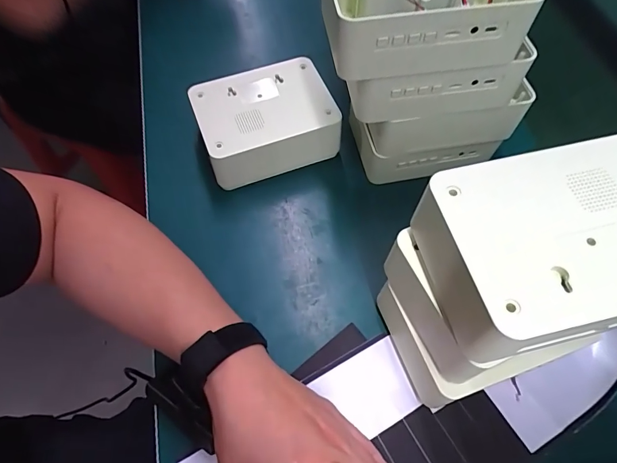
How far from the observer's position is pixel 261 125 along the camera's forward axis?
1.278 feet

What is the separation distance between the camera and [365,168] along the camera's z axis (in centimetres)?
44.0

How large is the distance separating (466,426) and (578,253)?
0.614 ft

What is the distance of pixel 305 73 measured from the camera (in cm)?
41.8

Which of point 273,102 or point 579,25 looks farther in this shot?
point 579,25

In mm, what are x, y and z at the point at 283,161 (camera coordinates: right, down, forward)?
(-26, -72, 407)

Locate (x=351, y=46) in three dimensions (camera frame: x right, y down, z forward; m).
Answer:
(0.029, -0.127, 0.268)

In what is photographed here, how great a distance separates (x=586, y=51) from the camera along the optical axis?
1.730 ft

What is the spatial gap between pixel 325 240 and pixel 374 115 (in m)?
0.13

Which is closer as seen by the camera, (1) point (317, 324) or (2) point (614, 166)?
(2) point (614, 166)

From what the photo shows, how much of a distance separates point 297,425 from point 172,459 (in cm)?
11.9

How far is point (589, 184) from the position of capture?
0.22 metres

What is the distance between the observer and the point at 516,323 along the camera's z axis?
18.8 cm

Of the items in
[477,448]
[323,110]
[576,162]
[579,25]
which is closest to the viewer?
[576,162]

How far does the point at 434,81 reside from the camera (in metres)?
0.31

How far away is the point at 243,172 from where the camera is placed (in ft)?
1.31

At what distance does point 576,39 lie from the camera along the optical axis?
512 millimetres

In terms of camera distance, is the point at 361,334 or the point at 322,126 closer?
the point at 361,334

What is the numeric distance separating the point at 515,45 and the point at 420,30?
0.269 ft

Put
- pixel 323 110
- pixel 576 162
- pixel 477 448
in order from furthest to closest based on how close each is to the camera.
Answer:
pixel 323 110 → pixel 477 448 → pixel 576 162

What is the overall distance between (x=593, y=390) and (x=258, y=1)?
607mm

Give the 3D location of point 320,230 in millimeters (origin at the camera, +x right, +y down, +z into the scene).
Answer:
(12, -1, 403)

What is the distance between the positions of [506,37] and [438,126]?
0.294ft
